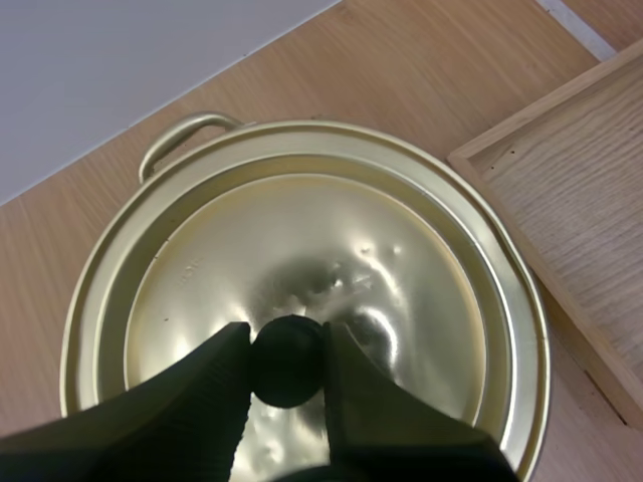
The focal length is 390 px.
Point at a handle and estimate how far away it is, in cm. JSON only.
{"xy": [184, 130], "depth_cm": 15.9}
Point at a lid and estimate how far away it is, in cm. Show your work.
Position in the image: (327, 221)
Opposite edges: (94, 253), (542, 315)
Size in pixels = sqrt((542 - 94)^2 + (315 - 253)^2) = 452 px
Actual size ≈ 16.4 cm
Depth = focal length * actual size / size in pixels = 390 * 16.4 / 452 = 14.2 cm
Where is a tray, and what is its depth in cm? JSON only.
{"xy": [557, 170], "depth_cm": 21.8}
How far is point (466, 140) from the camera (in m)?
0.24
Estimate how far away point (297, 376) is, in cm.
11.9
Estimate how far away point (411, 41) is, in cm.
26.2
